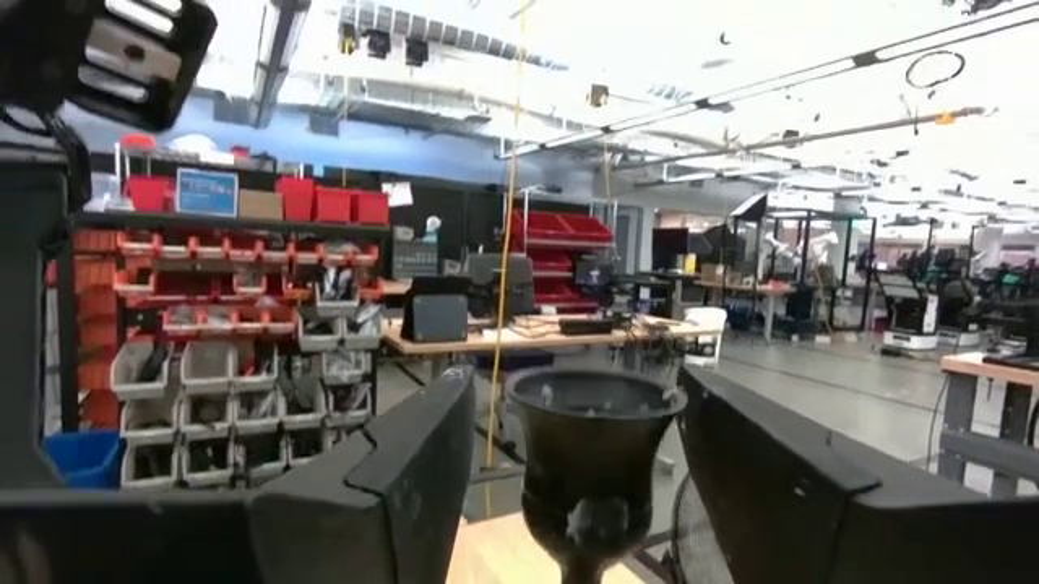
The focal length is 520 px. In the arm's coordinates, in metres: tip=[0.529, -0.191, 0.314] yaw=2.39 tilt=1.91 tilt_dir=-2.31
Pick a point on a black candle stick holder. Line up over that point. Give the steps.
Black candle stick holder: at (591, 442)
Going straight down, the gripper lands at: (571, 448)
Offset right in the image ≈ 0.003 m
Offset up in the image ≈ -0.002 m
Image right, in the arm's axes = (cos(yaw), sin(yaw)) = (cos(2.39), sin(2.39)) = (-0.731, 0.683)
Image up, in the arm's axes = (-sin(yaw), cos(yaw)) = (-0.683, -0.731)
Move = offset right · image right + offset up · image up = 0.003 · (-0.731, 0.683) + (-0.002) · (-0.683, -0.731) = (-0.001, 0.004) m
Target = tip + move = (0.529, -0.191) + (-0.001, 0.004) = (0.528, -0.187) m
Distance to move = √((-0.001)² + 0.004²) = 0.004 m
Lined up already (within 0.02 m)? 0.004 < 0.02, so yes
